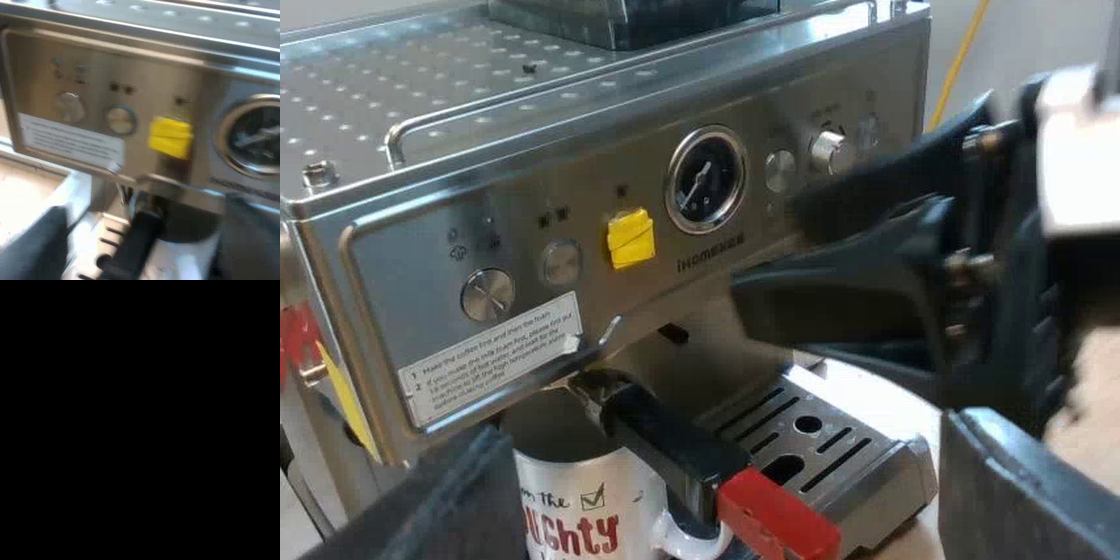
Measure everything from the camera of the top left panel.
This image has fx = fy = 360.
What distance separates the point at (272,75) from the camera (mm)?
154 mm

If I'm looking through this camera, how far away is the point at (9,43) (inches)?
8 in

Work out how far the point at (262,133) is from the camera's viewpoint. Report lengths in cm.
17 cm

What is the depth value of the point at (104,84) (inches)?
7 in

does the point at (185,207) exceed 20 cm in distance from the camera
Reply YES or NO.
YES

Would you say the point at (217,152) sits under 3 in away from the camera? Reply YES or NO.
NO

